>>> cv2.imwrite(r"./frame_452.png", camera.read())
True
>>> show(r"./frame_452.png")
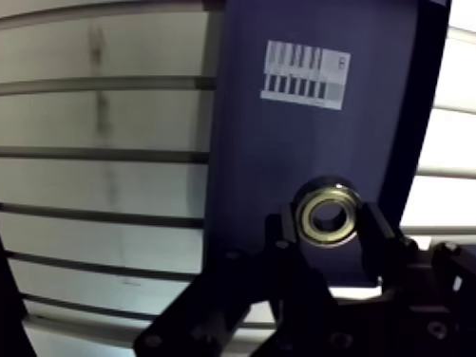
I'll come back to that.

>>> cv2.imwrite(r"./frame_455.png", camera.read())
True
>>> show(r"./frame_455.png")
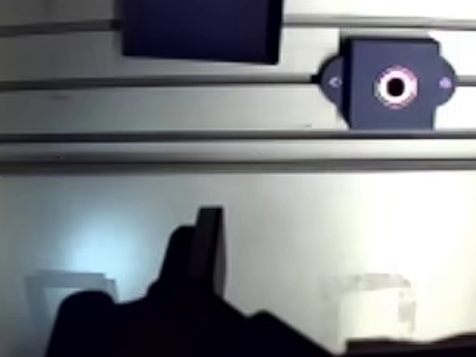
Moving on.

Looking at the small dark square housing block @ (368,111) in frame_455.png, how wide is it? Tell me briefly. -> I'd estimate 79 mm.
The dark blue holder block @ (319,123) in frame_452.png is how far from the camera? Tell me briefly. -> Roughly 224 mm.
